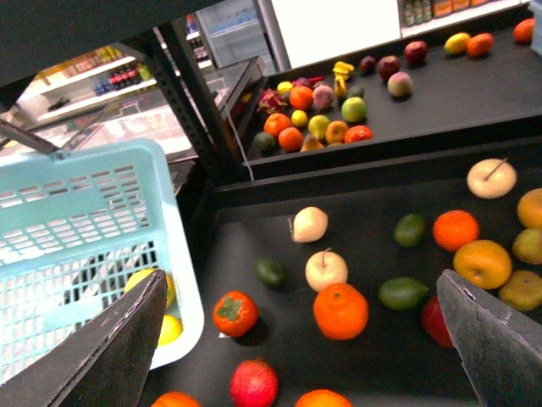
The depth of point (x=298, y=76) is 165.4 cm.
The depth of point (x=132, y=49) is 68.9 cm.
The depth of point (x=522, y=32) is 126.6 cm.
The depth of point (x=186, y=118) is 82.9 cm.
The depth of point (x=30, y=210) is 46.1 cm.
The depth of point (x=66, y=203) is 46.7 cm.
The distance between the lens and point (x=257, y=272) is 73.8 cm.
Straight-line distance, point (x=522, y=32) to point (x=66, y=203): 161.6 cm.
